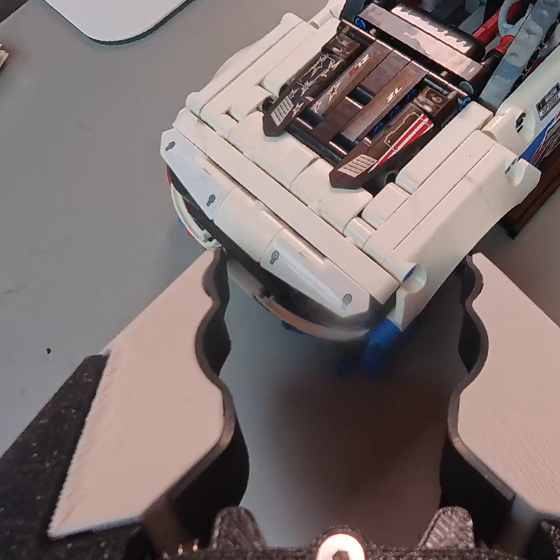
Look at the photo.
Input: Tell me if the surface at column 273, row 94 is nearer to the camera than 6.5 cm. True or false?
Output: false
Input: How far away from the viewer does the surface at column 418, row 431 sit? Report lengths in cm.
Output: Roughly 14.0 cm from the viewpoint.
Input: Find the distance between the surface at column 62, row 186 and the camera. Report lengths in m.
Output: 0.228 m or so.
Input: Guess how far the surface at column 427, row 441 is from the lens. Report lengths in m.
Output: Around 0.138 m.
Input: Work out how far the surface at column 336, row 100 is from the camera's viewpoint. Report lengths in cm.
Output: Around 13.7 cm.
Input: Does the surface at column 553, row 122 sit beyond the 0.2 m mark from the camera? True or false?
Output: false
